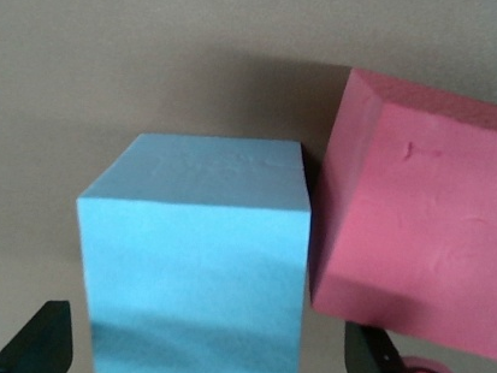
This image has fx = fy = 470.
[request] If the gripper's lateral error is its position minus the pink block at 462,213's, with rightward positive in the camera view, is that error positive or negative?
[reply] negative
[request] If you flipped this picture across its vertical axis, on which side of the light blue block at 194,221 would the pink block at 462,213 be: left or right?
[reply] left
